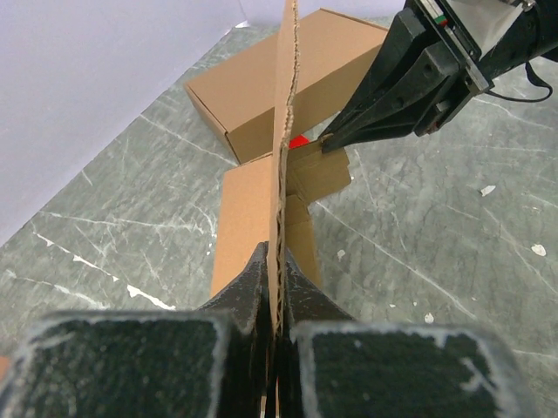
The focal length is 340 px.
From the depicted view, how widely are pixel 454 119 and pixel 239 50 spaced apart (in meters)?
0.478

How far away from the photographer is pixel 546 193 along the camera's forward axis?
0.302 meters

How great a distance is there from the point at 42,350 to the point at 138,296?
1.197 ft

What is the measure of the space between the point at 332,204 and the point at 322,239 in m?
0.046

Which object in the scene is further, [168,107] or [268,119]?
[168,107]

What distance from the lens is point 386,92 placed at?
0.808ft

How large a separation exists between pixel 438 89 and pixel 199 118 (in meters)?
0.426

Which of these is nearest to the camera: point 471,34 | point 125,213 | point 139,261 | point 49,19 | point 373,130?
point 471,34

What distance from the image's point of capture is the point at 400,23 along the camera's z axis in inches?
8.41

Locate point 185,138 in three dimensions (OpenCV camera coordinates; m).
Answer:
(-0.147, -0.115, 0.541)

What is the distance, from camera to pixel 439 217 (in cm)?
31.8

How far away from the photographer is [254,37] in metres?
0.719

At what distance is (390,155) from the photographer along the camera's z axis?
1.270 feet

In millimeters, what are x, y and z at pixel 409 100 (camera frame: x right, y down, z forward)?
(90, -76, 233)

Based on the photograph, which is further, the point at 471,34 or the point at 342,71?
the point at 342,71

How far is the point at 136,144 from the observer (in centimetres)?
57.6

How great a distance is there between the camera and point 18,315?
1.318ft

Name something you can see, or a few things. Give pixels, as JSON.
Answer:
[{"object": "upright panel", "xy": [286, 104]}]
